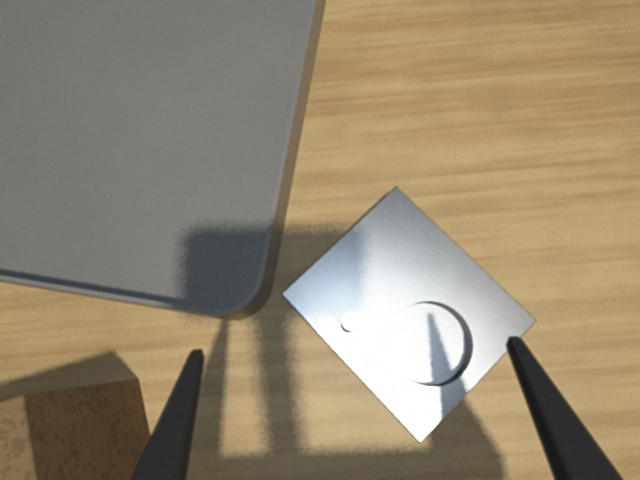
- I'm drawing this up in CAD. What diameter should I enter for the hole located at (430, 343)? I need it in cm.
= 3.2
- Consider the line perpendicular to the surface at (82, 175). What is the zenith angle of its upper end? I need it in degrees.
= 0
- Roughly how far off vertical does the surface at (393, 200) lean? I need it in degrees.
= 90
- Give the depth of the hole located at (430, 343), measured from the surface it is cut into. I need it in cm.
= 1.1
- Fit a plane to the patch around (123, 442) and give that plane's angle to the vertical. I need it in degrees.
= 0
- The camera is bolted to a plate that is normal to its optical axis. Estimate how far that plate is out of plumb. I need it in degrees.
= 77
